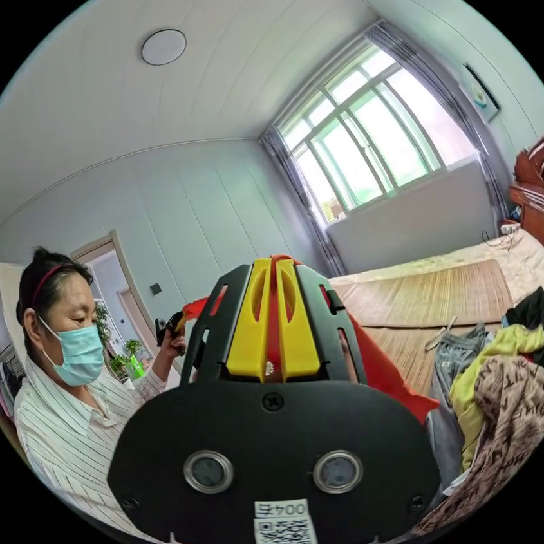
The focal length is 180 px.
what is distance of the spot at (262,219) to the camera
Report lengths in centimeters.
251.5 centimeters

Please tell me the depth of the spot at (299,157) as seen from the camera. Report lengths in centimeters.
254.9 centimeters

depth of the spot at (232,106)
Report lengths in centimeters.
175.4 centimeters

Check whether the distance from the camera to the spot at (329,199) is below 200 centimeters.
no

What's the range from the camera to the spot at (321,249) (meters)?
2.879 meters

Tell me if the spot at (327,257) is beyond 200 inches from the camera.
no

